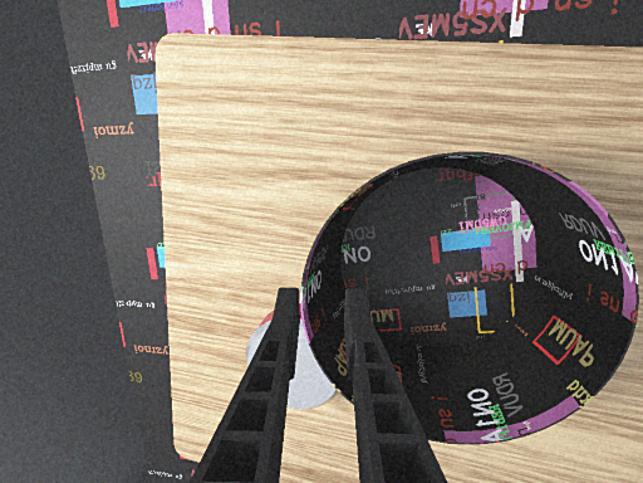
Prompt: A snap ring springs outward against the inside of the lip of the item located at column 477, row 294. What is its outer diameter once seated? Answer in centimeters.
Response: Around 16.6 centimetres

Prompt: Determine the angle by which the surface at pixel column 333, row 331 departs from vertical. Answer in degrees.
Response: Around 6 deg

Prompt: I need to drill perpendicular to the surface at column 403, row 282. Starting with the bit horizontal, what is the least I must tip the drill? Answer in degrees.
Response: Around 90 deg

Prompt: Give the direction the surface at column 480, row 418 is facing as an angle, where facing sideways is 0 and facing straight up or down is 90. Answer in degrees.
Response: Around 3 deg

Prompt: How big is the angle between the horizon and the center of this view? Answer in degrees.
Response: Around 71 deg

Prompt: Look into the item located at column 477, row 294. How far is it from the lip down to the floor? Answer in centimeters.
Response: Around 8.6 centimetres

